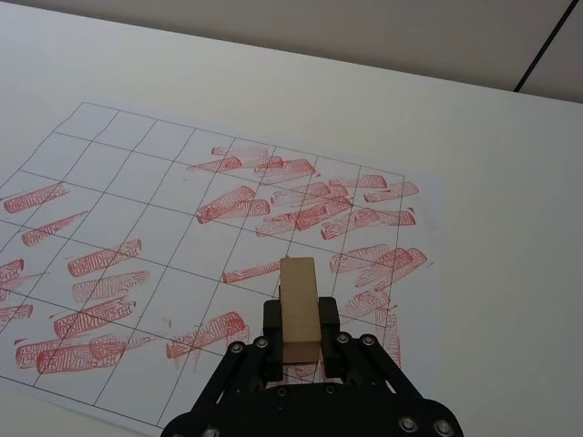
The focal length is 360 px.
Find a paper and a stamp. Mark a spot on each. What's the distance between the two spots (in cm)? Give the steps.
Paper: at (148, 228), depth ≈ 22.7 cm
Stamp: at (100, 259), depth ≈ 21.4 cm
Difference in the image plane ≈ 3.1 cm
Depth difference = 22.7 − 21.4 = 1.3 cm
Total distance = √(difference in the image plane² + depth difference²) = √(3.1² + 1.3²) = 3.4 cm
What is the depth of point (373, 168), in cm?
26.4
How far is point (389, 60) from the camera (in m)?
0.335
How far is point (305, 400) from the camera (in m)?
0.118
